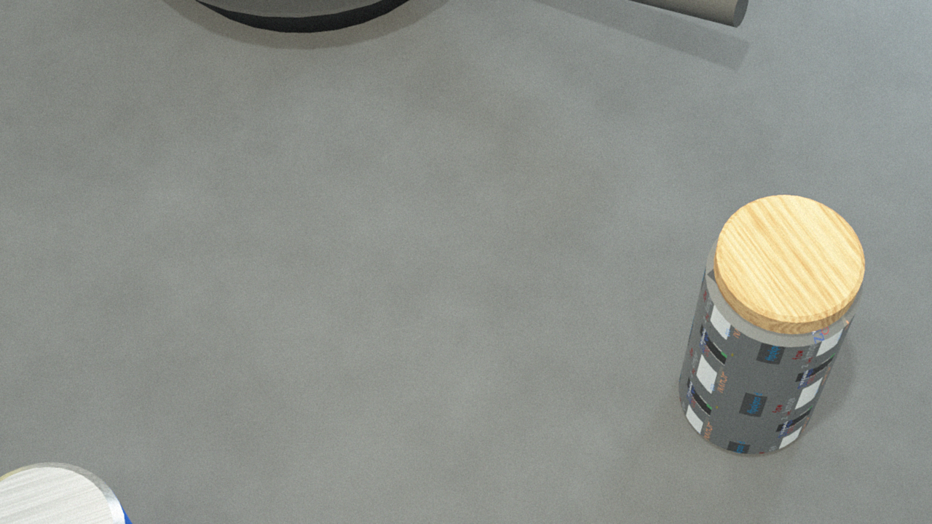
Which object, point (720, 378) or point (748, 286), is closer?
point (748, 286)

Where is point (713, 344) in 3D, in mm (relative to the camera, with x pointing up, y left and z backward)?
(-38, -114, -705)

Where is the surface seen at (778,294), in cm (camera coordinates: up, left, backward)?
(-1.4, -13.5, -66.2)

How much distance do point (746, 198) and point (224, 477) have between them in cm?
32.6

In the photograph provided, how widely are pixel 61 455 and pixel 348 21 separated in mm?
304

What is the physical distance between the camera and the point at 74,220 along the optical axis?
2.829ft

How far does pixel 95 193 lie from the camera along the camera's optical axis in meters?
0.87

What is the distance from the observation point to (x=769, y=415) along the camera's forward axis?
2.413 ft

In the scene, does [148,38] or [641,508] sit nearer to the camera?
[641,508]

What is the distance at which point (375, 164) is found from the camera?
2.876ft

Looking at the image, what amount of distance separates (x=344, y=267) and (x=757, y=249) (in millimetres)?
259

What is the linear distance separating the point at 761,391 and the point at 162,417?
12.20 inches

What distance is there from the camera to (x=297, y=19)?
879mm

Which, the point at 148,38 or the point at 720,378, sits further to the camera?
the point at 148,38

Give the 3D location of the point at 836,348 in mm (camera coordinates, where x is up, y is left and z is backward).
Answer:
(-39, -168, -695)

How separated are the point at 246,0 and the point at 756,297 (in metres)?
0.41

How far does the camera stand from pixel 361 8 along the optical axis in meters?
0.88

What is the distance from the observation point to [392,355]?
2.678 feet

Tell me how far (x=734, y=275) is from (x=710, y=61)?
0.27 meters

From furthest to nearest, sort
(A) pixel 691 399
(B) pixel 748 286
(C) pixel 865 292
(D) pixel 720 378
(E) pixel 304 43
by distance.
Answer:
(E) pixel 304 43 → (C) pixel 865 292 → (A) pixel 691 399 → (D) pixel 720 378 → (B) pixel 748 286

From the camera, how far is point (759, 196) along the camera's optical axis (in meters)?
0.86

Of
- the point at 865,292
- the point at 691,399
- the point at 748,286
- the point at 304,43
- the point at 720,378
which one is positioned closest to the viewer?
the point at 748,286

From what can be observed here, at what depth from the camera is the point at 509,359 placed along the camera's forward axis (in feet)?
2.67
